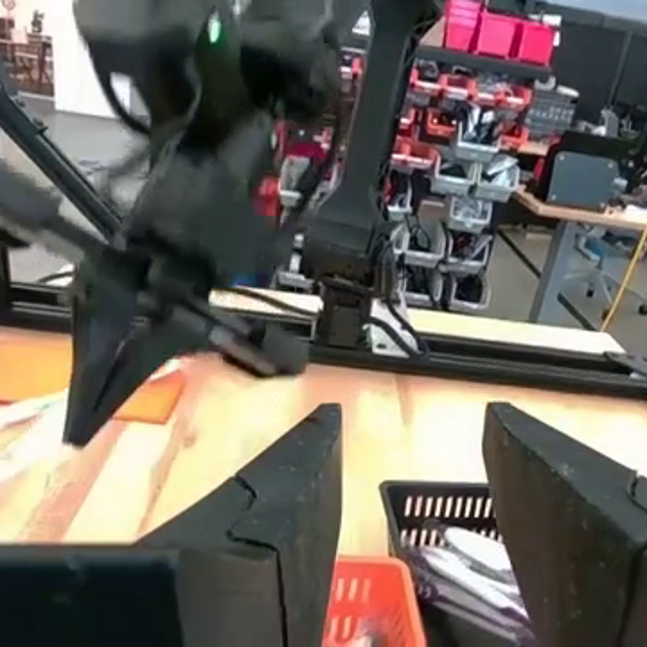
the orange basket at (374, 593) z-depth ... 31 centimeters
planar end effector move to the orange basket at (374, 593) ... left by 0 centimeters, then down by 19 centimeters
